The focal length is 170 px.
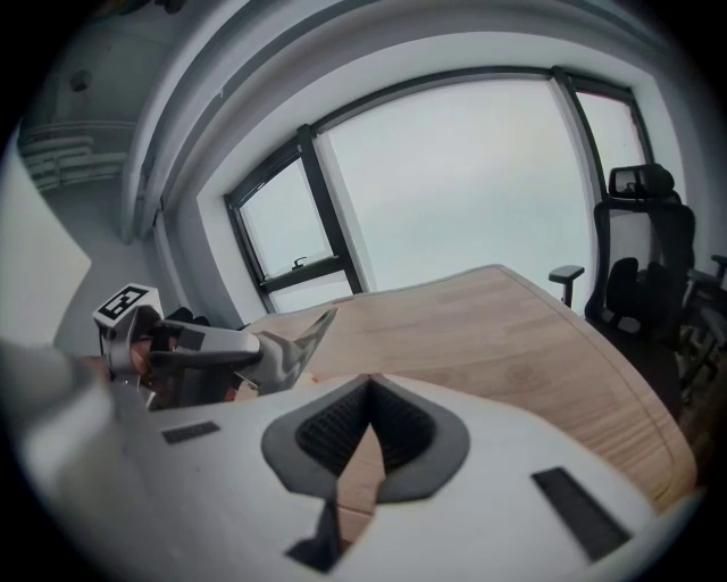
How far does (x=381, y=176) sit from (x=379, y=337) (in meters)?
0.916

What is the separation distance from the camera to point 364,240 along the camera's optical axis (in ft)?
3.506

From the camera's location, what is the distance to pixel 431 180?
2.722 feet

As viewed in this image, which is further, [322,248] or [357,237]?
[322,248]

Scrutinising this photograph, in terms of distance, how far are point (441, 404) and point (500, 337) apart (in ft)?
0.966

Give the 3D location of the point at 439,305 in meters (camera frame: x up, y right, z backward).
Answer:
(-0.048, 0.207, -0.463)

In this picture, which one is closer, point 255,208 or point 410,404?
point 410,404

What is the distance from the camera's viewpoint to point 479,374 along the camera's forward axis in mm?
216

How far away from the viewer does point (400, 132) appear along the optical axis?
0.769 m

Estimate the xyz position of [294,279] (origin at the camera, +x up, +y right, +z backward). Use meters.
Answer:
(0.071, -0.544, -1.251)

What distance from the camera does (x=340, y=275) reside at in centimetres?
114.6

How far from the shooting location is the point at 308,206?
3.529ft

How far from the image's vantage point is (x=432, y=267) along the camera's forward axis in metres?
1.004

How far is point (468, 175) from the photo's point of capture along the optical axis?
757 mm

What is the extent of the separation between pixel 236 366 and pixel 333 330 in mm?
414

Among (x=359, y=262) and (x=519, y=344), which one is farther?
(x=359, y=262)

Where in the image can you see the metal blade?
(303, 335)

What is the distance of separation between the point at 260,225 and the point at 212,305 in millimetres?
847
